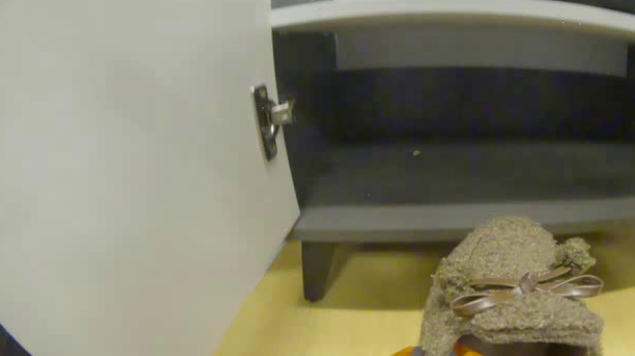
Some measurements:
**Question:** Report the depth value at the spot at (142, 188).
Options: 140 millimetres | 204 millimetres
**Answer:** 140 millimetres

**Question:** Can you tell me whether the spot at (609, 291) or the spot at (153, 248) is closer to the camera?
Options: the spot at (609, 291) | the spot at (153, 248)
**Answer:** the spot at (153, 248)

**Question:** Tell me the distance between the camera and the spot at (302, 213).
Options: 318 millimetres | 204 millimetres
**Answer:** 318 millimetres

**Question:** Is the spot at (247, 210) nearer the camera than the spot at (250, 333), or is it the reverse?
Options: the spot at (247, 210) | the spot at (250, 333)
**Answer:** the spot at (247, 210)

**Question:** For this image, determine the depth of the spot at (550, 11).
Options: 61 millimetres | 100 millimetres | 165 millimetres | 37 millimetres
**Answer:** 165 millimetres

